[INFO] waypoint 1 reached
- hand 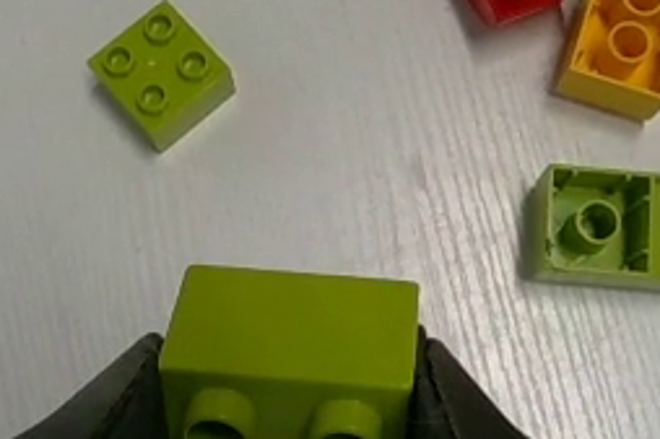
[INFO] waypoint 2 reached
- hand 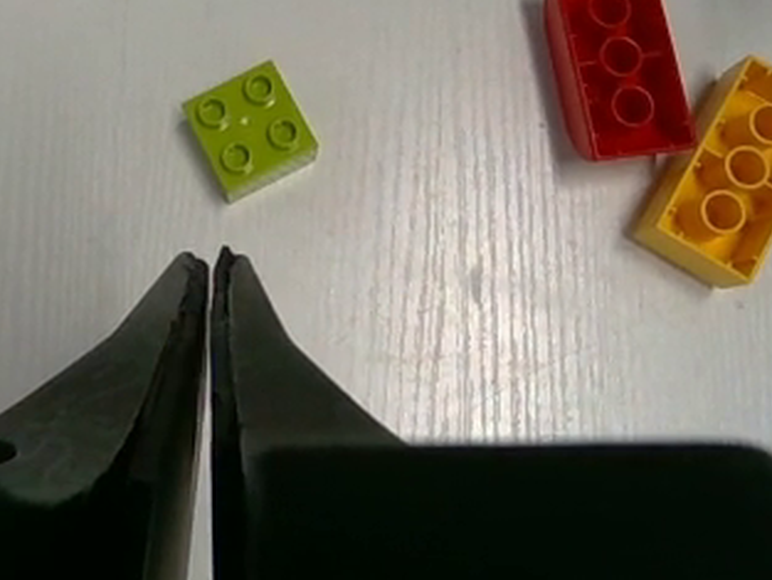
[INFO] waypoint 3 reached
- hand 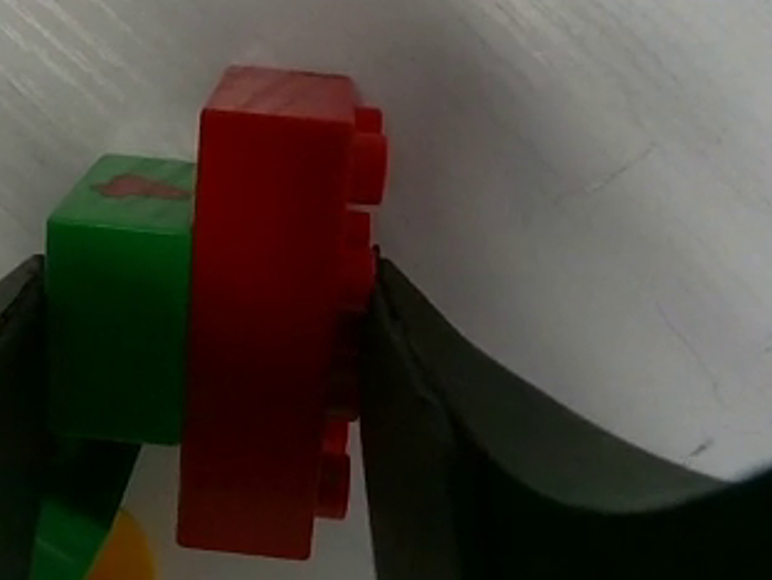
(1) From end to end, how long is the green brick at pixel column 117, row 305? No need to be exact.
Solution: I'd guess 4 cm.
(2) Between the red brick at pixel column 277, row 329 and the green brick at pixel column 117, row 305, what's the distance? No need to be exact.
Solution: Around 2 cm.
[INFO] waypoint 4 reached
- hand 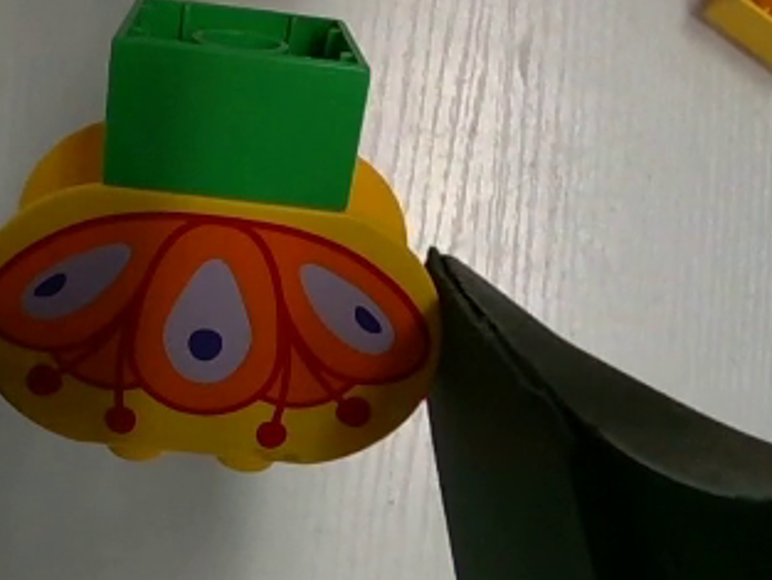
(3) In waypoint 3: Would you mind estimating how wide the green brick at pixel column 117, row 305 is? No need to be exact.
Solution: Something like 2 cm.
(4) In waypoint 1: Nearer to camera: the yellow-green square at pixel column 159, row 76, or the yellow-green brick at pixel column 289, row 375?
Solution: The yellow-green brick, I think.
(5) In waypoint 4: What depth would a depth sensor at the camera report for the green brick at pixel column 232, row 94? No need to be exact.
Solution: Its depth is about 12 cm.
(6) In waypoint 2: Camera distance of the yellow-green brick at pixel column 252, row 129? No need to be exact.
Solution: Depth: 30 cm.
